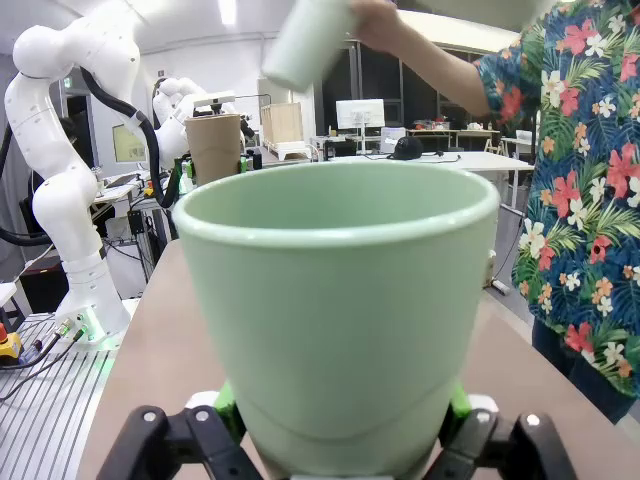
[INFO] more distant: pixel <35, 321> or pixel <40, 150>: pixel <35, 321>
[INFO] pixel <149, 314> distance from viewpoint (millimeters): 601
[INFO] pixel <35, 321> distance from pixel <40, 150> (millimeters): 534
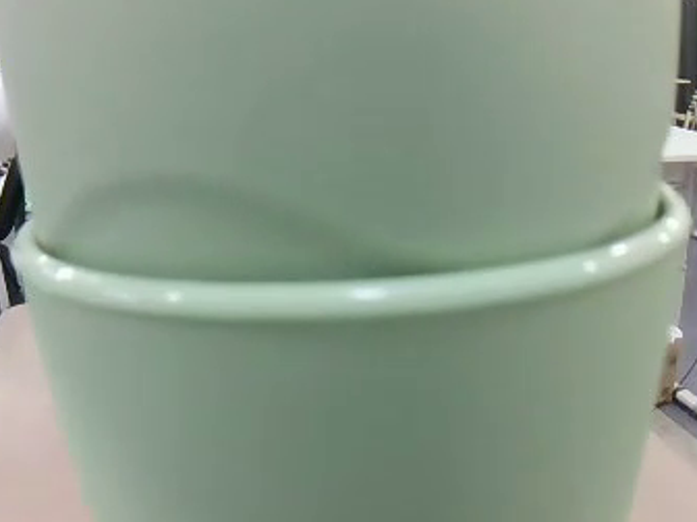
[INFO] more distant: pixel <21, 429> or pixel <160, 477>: pixel <21, 429>
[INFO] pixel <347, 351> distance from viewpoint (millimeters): 56
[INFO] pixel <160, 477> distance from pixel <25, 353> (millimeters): 808
